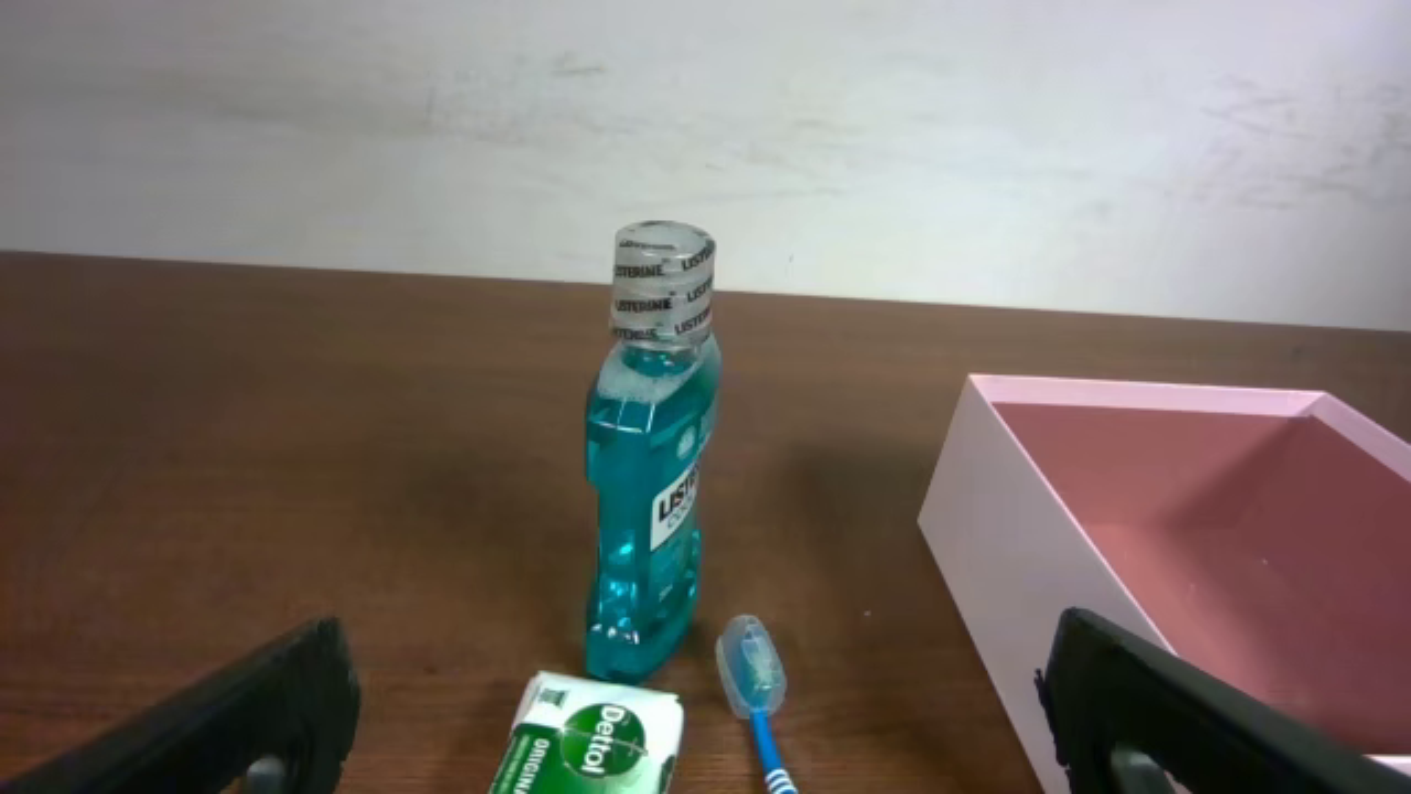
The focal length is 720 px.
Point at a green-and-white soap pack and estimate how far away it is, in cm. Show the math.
Pixel: (596, 737)
Edge pixels: (511, 731), (674, 758)
Span in the image = √((674 − 511)² + (758 − 731)²) = 165 px
Physical span ≈ 5.3 cm
Distance from the camera = focal length × physical span / span in the image = 720 × 5.3 / 165 = 23.1 cm
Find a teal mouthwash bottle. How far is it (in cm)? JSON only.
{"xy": [658, 376], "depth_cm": 22.5}
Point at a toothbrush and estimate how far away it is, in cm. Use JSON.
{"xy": [746, 658], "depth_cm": 27.6}
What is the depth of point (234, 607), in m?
0.296
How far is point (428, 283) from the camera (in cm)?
59.1
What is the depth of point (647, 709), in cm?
24.2
